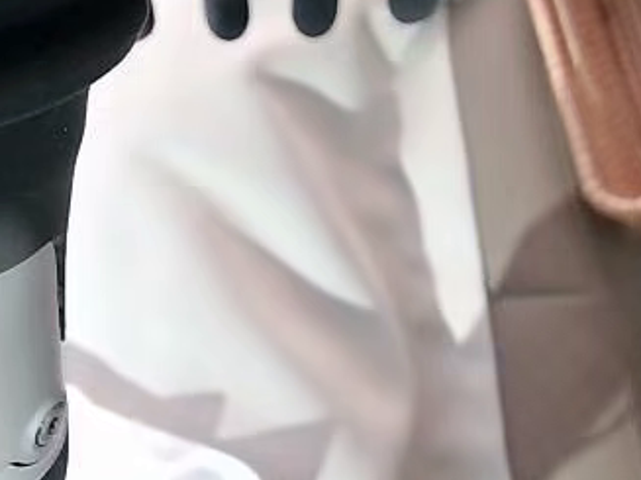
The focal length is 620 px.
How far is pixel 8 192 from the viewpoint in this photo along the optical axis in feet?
0.183

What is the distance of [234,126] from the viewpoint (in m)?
0.375

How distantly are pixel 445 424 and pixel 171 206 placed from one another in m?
0.210

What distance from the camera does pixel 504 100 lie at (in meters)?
0.424

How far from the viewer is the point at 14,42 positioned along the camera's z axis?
0.159 ft

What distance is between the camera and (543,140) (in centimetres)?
41.5

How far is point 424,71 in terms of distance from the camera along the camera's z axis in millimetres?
445

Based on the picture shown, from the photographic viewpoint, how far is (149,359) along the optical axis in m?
0.348

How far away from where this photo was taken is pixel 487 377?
1.316 ft

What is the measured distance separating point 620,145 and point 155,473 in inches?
13.82

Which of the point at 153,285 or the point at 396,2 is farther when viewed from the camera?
the point at 153,285

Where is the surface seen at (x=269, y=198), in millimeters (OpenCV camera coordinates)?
(-31, -25, 376)

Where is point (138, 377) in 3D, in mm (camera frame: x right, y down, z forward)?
(-103, 77, 347)

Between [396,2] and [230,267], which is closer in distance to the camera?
[396,2]

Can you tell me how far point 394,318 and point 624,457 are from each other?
0.141 metres

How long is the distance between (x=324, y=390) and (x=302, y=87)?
18.6 centimetres

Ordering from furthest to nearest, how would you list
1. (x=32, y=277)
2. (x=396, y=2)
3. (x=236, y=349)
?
1. (x=236, y=349)
2. (x=396, y=2)
3. (x=32, y=277)

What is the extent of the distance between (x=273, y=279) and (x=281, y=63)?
0.138 meters

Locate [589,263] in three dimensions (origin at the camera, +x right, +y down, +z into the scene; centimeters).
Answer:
(15.9, 1.2, 40.5)

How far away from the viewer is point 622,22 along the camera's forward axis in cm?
46.6

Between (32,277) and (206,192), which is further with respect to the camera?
(206,192)

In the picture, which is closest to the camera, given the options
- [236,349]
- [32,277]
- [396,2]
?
[32,277]

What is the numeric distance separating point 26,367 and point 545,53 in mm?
411
